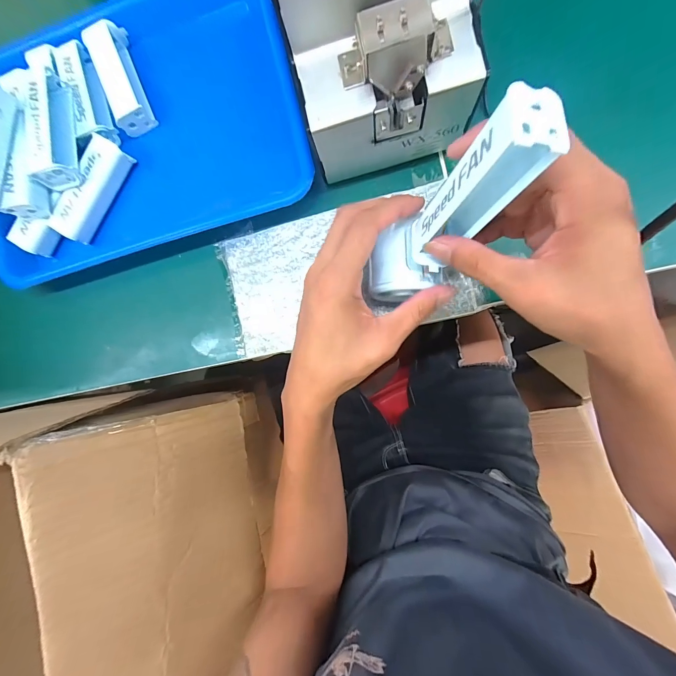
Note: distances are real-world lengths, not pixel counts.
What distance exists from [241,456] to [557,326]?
30.8 cm

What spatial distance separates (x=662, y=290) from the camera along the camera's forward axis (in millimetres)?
615

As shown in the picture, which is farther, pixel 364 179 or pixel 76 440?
pixel 364 179

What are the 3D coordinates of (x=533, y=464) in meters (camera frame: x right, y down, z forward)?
(0.277, 0.179, 0.444)

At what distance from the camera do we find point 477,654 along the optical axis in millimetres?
217

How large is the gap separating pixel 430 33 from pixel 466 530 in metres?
0.432

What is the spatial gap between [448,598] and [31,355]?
494mm

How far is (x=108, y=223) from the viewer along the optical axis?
32.8 cm

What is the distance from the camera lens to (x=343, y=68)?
0.213m

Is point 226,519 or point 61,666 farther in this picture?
point 226,519

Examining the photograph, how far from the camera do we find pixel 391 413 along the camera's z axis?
1.842 feet

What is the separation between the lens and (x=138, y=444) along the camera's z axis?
0.866 ft

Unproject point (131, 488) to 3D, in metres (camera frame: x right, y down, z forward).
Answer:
(-0.167, 0.122, 0.253)

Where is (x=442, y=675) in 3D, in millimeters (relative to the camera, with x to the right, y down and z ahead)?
(69, 222, 206)

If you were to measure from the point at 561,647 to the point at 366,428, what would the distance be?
364 millimetres

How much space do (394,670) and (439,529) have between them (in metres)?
0.155

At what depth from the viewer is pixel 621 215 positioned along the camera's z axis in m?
0.154

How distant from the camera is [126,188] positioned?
1.068 ft

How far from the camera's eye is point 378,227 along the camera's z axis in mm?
205

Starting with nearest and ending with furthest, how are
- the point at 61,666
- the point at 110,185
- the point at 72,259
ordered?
the point at 61,666, the point at 110,185, the point at 72,259

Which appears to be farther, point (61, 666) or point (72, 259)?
point (72, 259)

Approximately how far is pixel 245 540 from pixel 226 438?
4.13 inches

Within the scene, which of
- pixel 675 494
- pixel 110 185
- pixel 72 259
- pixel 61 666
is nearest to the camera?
pixel 61 666
